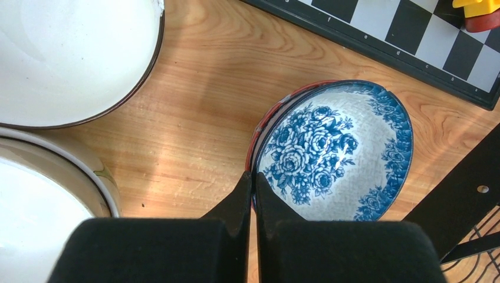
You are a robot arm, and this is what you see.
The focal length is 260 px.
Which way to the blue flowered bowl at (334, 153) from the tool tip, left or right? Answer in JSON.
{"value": "right"}

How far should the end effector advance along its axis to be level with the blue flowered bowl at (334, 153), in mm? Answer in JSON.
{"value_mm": 37}

